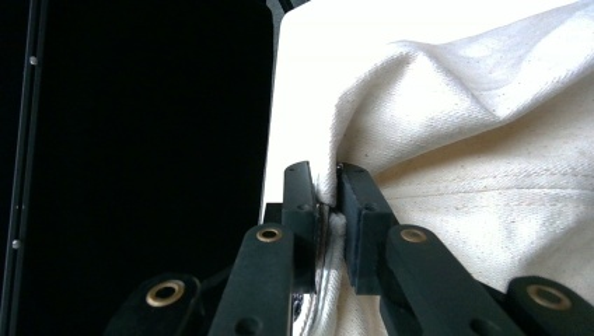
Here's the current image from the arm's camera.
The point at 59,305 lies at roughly 1.031 meters from the camera.
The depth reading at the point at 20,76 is 0.936 meters.
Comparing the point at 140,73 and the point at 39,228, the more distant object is the point at 140,73.
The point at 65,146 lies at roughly 1.012 meters from the camera.
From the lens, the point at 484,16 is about 0.354 meters away.
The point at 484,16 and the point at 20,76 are 1.226 meters apart.
